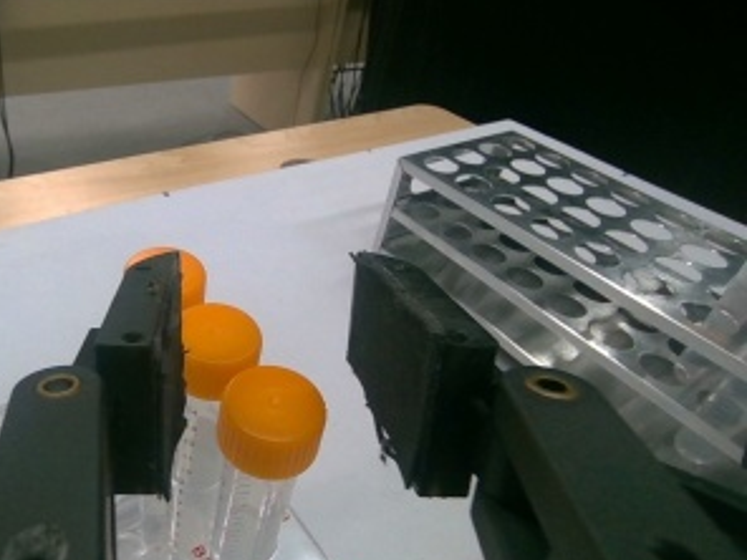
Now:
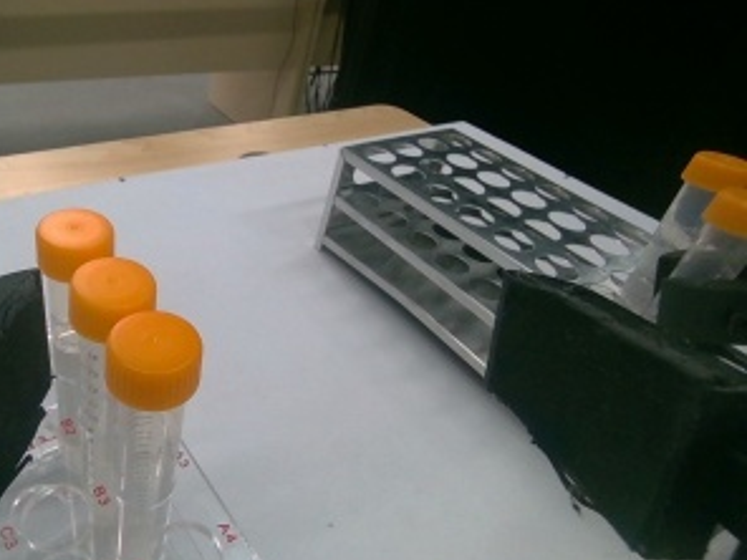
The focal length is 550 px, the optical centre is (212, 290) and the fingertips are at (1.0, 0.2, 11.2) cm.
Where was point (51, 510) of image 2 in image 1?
out of view
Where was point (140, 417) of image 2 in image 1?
[251, 483]
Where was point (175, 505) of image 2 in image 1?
out of view
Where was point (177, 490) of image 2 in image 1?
[277, 547]
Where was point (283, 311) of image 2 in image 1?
[344, 329]
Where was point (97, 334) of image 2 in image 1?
[202, 390]
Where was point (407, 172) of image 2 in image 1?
[464, 179]
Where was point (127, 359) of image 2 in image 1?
[243, 422]
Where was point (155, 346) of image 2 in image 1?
[274, 409]
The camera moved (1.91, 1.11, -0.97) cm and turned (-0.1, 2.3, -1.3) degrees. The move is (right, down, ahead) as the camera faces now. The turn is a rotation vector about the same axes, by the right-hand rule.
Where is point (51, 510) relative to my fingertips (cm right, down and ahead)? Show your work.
Same point in image 1: out of view, so can't triangulate
Estimated depth ≈ 14.0 cm
Right of the camera = (x - centre x) · depth / focal length = (51 - 212) · 14.0 / 550 = -4.1 cm
Down from the camera = (y - centre y) · depth / focal length = (510 - 290) · 14.0 / 550 = 5.6 cm
Offset = (right, down, depth) - fingertips = (-4.1, 5.6, 14.0) - (1.0, 0.2, 11.2) = (-5.1, 5.4, 2.8) cm
Between the fingers? no
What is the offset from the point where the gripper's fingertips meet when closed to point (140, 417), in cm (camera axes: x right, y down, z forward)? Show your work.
Same point in image 1: (251, 483)
Lens distortion: small
With the camera's turn undone = (251, 483) rotated by (0.1, -2.3, 1.3) degrees = (224, 482)
Disparity in x = 224 - 140 = 84 px
Pixels from centre = 224 - 212 = 12 px
Depth = (focal length · move right - pixels from centre · move ahead) / disparity = (550 · 1.91 - 12 · (-0.97)) / 84 = (1050.5 - (-11.64)) / 84 = 1062.14 / 84 = 12.6 cm
Right of the camera = (x - centre x) · depth / focal length = (140 - 212) · 12.6 / 550 = -1.6 cm
Down from the camera = (y - centre y) · depth / focal length = (417 - 290) · 12.6 / 550 = 2.9 cm
Offset = (right, down, depth) - fingertips = (-1.6, 2.9, 12.6) - (1.0, 0.2, 11.2) = (-2.6, 2.7, 1.4) cm
Between the fingers? no
